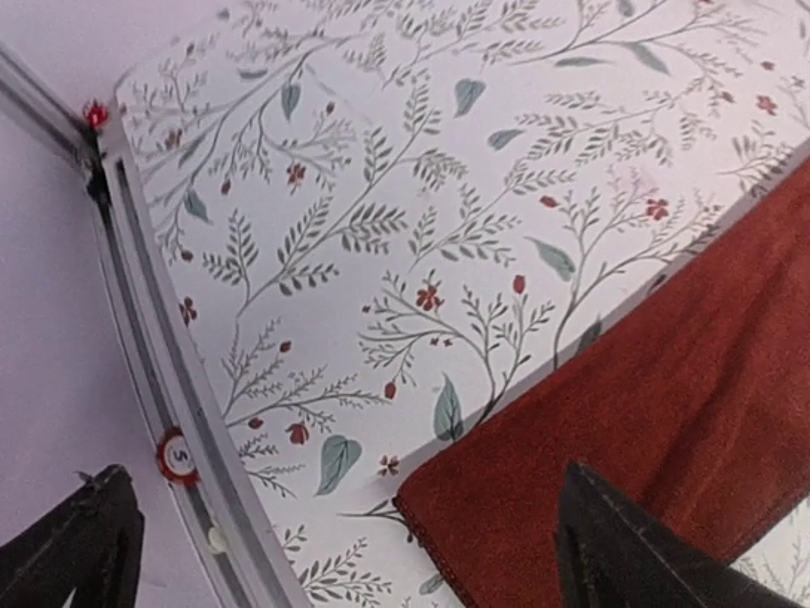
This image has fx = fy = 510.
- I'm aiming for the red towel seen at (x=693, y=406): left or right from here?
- right
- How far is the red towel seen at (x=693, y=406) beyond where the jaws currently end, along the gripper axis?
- about 8.1 cm
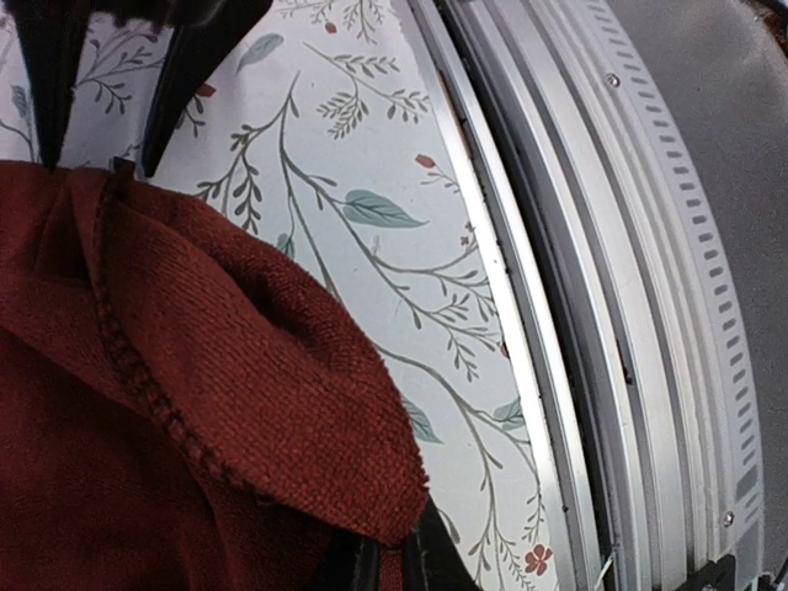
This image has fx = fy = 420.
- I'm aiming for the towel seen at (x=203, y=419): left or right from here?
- left
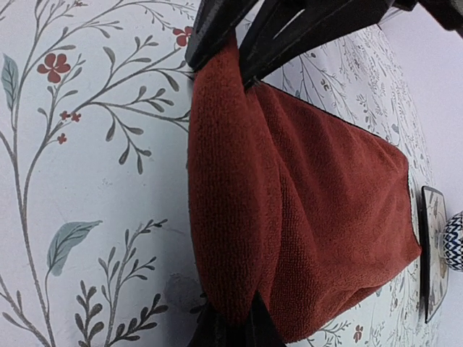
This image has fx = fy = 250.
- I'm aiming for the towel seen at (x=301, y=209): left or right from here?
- right
